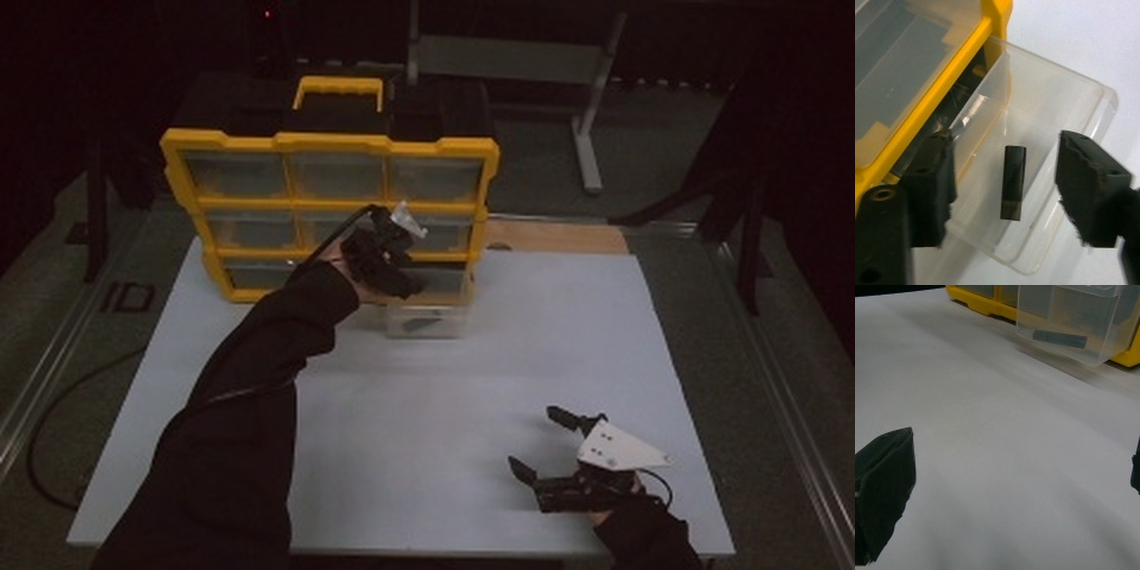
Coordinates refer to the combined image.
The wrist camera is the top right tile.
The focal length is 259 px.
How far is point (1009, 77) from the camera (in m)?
0.198
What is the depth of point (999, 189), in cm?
23.8
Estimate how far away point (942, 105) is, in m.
0.164
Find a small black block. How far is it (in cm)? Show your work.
Pixel: (1013, 183)
Edges: (1010, 220), (1015, 146)
Span in the image = sqrt((1015 - 1010)**2 + (220 - 146)**2) = 74 px
Actual span ~ 5.8 cm
Depth = focal length * actual span / span in the image = 259 * 5.8 / 74 = 20.3 cm
